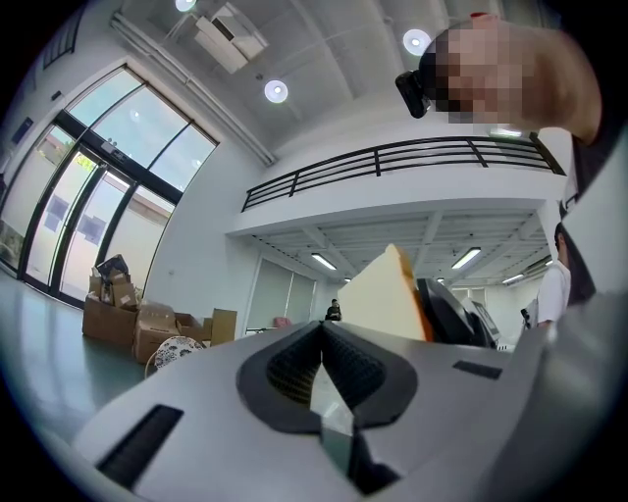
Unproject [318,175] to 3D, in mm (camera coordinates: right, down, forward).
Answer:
(54, -1335, 2528)

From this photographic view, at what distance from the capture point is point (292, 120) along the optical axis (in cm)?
340.5

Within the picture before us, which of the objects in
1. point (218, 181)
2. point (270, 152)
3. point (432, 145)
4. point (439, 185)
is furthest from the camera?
point (270, 152)

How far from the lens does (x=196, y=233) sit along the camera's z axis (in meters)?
2.504

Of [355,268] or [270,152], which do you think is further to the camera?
[355,268]

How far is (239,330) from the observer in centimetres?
315.0

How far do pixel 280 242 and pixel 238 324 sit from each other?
2.307m

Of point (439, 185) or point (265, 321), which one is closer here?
point (439, 185)

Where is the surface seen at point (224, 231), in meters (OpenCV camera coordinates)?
(-2.052, -0.394, 3.023)

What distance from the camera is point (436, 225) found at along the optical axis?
65.33 inches

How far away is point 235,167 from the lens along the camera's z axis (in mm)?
3245

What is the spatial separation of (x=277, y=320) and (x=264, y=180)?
4.164m

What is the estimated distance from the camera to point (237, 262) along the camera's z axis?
330.1cm

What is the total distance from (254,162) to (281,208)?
2.573 m

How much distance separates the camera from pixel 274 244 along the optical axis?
4.039 m

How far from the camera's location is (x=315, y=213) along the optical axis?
1929 mm

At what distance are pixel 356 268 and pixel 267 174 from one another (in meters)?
3.952
